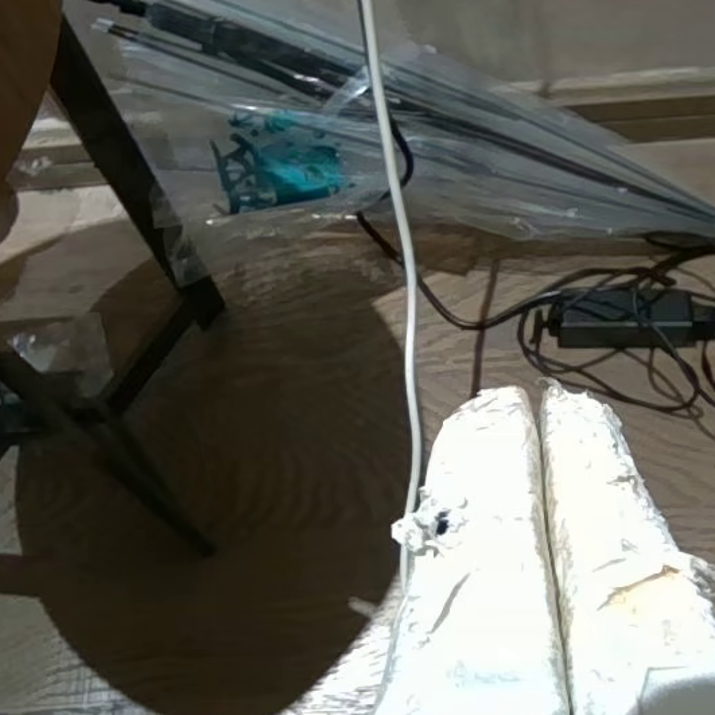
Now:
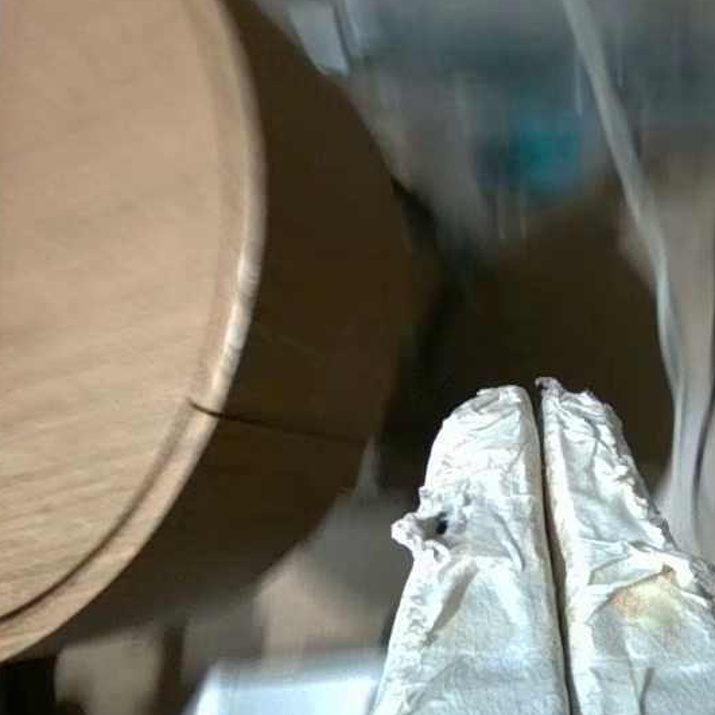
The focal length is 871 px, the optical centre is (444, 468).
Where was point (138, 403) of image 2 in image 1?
out of view
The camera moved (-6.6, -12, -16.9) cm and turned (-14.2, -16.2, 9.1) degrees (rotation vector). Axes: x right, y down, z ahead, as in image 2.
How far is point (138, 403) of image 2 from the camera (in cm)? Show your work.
Same point in image 1: out of view, so can't triangulate
Estimated depth ≈ 36.0 cm
